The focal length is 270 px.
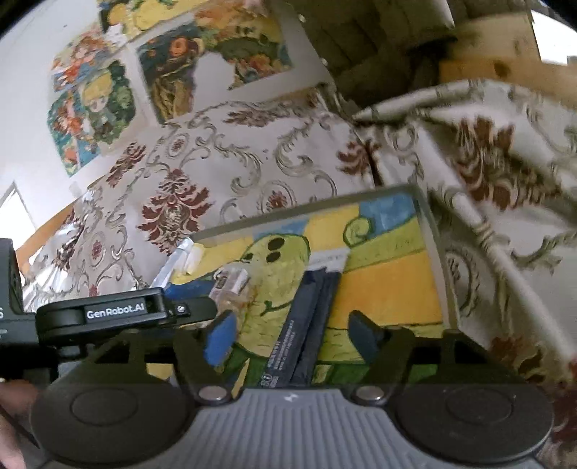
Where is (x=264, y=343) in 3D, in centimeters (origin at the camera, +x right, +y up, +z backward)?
(-2.5, -8.4, -23.2)

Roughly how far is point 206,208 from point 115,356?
1.313 ft

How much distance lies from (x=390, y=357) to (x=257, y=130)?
50.2 cm

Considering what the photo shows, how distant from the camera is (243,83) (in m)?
0.79

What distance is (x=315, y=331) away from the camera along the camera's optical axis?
8.13 inches

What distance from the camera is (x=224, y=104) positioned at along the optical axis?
2.064 feet

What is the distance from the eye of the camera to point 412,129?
0.35 meters

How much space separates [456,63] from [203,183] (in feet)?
1.64

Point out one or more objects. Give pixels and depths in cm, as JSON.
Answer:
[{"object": "bar", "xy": [232, 284], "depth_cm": 26.7}, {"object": "dark blue snack packet", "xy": [307, 325], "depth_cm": 21.2}]

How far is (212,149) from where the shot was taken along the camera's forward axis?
499mm

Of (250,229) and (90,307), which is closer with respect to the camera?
(90,307)

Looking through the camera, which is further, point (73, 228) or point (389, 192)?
point (73, 228)

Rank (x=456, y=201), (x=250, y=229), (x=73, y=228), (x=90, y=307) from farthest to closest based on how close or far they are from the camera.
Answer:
(x=73, y=228) > (x=250, y=229) > (x=456, y=201) > (x=90, y=307)

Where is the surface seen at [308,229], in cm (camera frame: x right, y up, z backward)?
(2.1, 2.5, -33.3)

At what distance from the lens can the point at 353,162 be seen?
412mm

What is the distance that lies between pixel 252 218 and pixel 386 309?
0.23 metres

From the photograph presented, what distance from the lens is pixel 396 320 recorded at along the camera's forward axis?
0.645 ft

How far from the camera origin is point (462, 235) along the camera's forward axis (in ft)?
0.64
